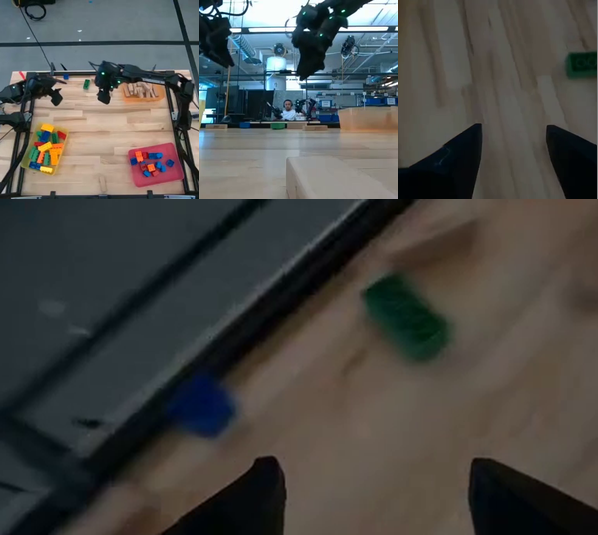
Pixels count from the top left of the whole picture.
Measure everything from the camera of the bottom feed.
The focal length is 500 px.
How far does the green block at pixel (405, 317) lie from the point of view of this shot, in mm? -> 336
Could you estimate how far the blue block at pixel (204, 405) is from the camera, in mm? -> 334
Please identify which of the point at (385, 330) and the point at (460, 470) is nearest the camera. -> point at (460, 470)
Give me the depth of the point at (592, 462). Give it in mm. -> 277
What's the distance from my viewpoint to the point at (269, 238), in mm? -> 1626
